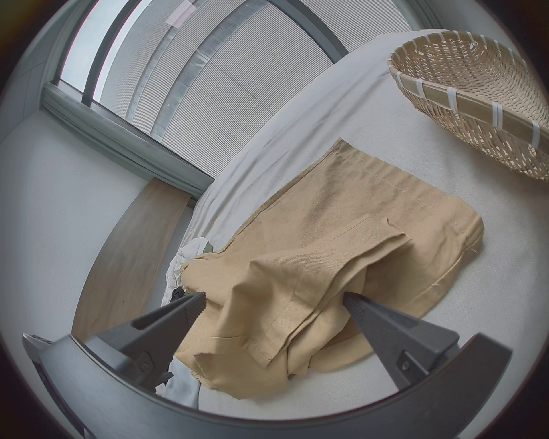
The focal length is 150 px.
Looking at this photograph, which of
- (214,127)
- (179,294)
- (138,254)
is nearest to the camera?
(179,294)

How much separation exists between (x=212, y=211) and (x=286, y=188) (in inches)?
18.74

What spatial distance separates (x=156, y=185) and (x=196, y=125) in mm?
615

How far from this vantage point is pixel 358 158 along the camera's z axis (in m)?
0.178

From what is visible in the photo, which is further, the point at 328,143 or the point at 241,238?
the point at 241,238

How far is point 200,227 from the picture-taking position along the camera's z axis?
68.6 cm

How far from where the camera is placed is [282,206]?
259 millimetres

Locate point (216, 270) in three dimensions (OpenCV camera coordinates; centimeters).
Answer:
(-11.5, 10.1, 27.7)

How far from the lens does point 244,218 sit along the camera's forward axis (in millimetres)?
361

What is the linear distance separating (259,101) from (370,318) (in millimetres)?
1105

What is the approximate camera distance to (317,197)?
0.655 ft

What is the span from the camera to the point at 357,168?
17.3 cm

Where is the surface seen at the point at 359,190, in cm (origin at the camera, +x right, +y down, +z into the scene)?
(10.1, -3.5, 15.8)

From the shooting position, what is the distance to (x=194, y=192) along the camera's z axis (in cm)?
122.2

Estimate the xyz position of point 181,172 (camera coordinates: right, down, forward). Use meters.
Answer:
(-0.765, -0.395, 1.068)

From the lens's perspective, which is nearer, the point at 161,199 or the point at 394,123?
the point at 394,123

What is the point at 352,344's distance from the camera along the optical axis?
0.086 m

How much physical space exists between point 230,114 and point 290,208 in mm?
983

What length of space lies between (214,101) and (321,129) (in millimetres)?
911

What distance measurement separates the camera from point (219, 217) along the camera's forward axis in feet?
1.700

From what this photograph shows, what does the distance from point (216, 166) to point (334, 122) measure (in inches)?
40.85

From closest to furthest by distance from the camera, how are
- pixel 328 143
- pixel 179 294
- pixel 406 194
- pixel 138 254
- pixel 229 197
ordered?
1. pixel 406 194
2. pixel 328 143
3. pixel 179 294
4. pixel 229 197
5. pixel 138 254
